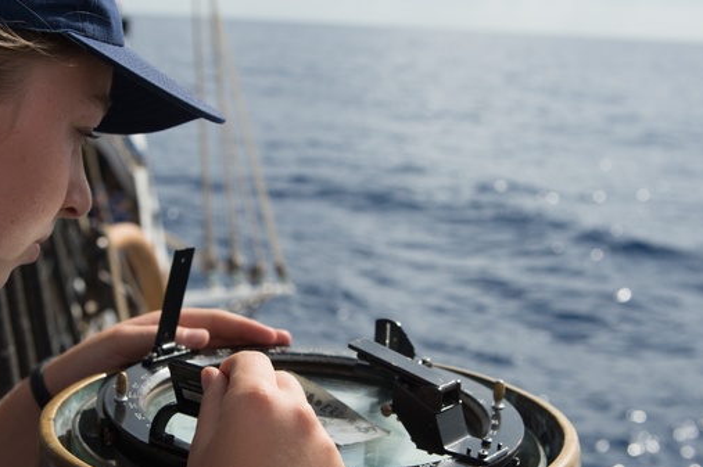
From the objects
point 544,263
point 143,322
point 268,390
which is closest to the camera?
point 268,390

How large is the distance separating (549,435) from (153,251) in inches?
69.4

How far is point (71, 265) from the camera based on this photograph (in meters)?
3.42

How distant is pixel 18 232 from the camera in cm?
77

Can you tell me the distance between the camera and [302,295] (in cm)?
1606

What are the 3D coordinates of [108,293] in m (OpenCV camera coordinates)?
(-0.72, 0.18, 3.33)

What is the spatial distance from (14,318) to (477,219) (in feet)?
68.9

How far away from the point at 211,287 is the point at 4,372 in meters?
10.8

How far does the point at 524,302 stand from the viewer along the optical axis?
619 inches

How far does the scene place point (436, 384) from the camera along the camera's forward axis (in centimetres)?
75

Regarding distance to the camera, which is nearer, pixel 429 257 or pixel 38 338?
pixel 38 338

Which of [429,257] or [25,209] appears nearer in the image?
[25,209]

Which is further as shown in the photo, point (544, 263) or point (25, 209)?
point (544, 263)

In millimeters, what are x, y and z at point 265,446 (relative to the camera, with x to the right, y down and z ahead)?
(-51, 126, 662)

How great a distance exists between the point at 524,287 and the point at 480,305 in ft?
4.31

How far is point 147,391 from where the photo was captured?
0.89m

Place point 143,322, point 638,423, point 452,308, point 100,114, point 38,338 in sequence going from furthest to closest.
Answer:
1. point 452,308
2. point 638,423
3. point 38,338
4. point 143,322
5. point 100,114

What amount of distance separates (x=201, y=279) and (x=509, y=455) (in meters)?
17.7

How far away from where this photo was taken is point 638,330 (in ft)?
46.8

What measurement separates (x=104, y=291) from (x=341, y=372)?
2.49 m

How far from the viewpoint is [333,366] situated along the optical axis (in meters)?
0.98

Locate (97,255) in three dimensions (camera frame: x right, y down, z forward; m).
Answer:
(-0.74, 0.06, 3.28)

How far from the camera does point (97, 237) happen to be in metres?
3.08
